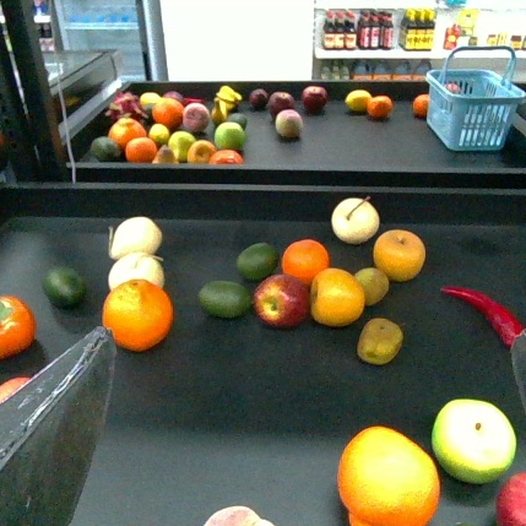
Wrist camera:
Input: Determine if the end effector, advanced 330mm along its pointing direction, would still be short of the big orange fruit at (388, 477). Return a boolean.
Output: false
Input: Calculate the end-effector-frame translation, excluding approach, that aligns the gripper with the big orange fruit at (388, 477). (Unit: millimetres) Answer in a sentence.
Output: To line the gripper up with the big orange fruit at (388, 477), it should move 101mm to the right and 350mm down.
